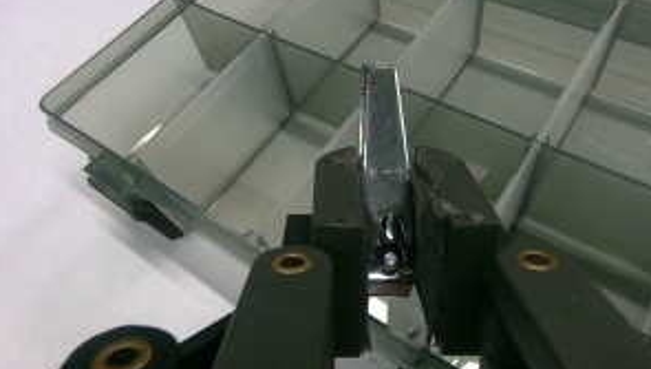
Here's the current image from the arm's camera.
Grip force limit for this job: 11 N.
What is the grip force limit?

The grip force limit is 11 N.

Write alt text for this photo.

A robot gripper holds a shiny metal nail clipper over a clear compartment box.

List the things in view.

Gripper, nail clipper, clear divided box, white surface

Pixel (188, 310) — depth in cm? Answer in a sentence.

In this image, the depth of pixel (188, 310) is roughly 15.8 cm.

Camera distance of the box seen at (263, 80) in cm? Answer in a sentence.

In camera coordinates, the box seen at (263, 80) has a depth of 17.3 cm.

Please tell me the depth of pixel (380, 336) as seen from the camera. Give it in cm. Answer in a sentence.

The camera depth at pixel (380, 336) is 10.7 cm.

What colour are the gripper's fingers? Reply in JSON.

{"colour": "black"}

What's the distance to pixel (25, 328) from the camera position in cm? Answer in a sentence.

Along the camera's viewing axis, pixel (25, 328) is 16.7 cm out.

